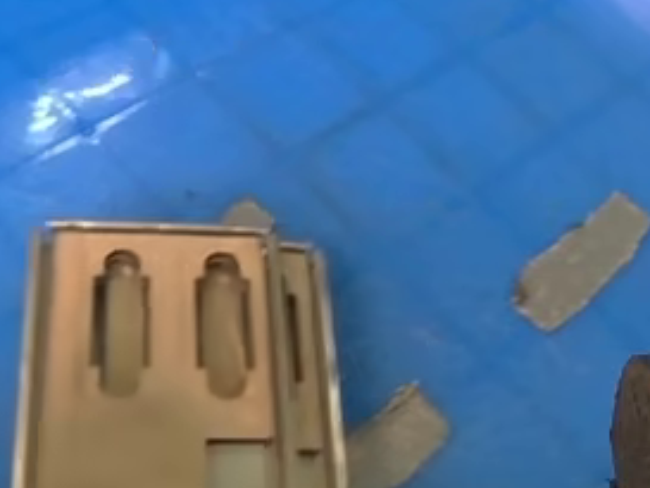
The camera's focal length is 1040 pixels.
> Which of these two is further from the camera: point (x=101, y=308), point (x=291, y=174)?
point (x=291, y=174)
> I want the one farther from the camera, point (x=529, y=79) or point (x=541, y=265).
point (x=529, y=79)
> which one closer to camera, point (x=186, y=36) or point (x=225, y=377)?
point (x=225, y=377)
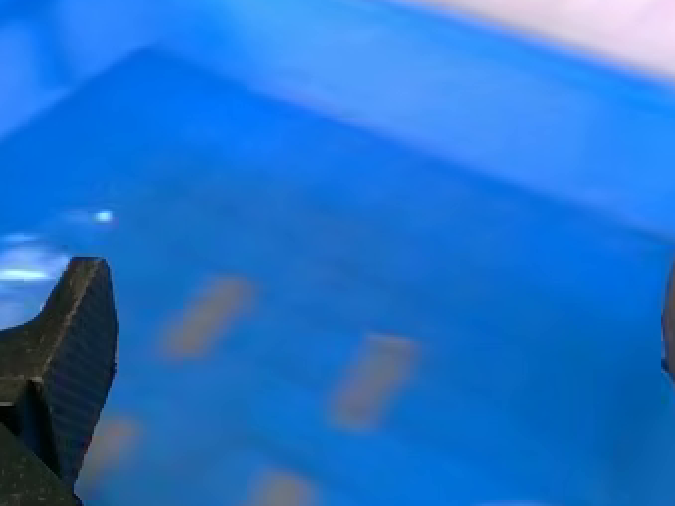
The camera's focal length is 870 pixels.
> I want the one farther from the camera, point (x=540, y=449) or the tray floor at (x=439, y=253).
the tray floor at (x=439, y=253)
